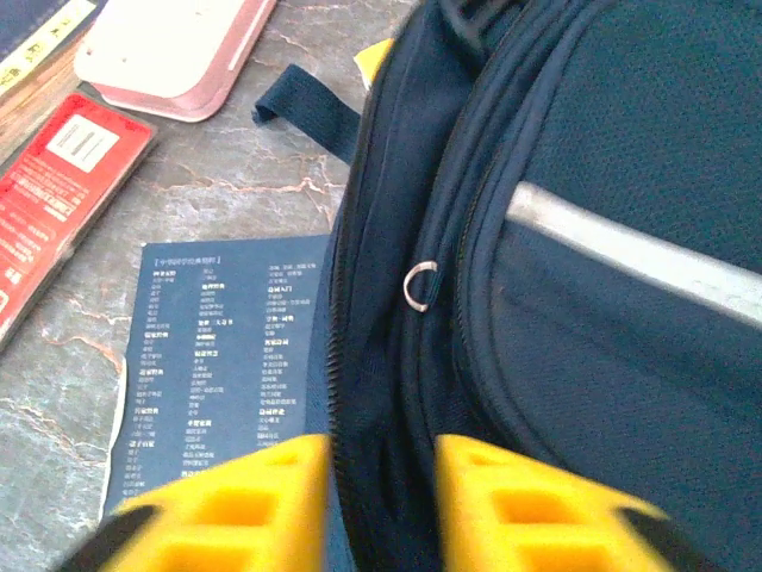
### Move the end effector until it points at the red packet located at [62, 181] — how far in each direction, sideways and vertical in millimetres? Positive means right and down.
[-182, -10]

### Quick one: in the hand's frame, is the bag located at [610, 116] up or down from the tool line, and how far in millimetres? Positive means down.
-57

### How far ahead of the fingertips is the red packet located at [62, 181], measured along the gripper's pointing direction in millimetres?
189

### I need to line up with the bag located at [610, 116]. How far sideways in millimetres? Count right as positive.
66

